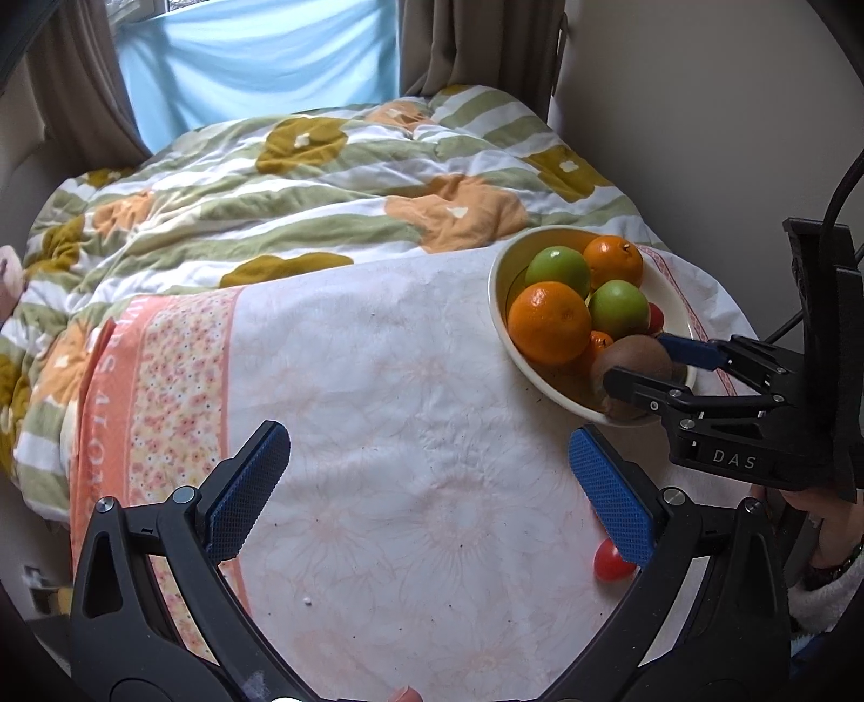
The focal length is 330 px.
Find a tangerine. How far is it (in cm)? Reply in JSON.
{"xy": [547, 320], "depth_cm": 19.5}
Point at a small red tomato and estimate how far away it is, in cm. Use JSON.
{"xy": [610, 568], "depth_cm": 14.1}
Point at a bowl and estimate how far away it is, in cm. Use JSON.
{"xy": [538, 235], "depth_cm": 28.2}
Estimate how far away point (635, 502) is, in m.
0.062
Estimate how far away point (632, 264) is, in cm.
24.2
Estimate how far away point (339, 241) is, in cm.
55.6
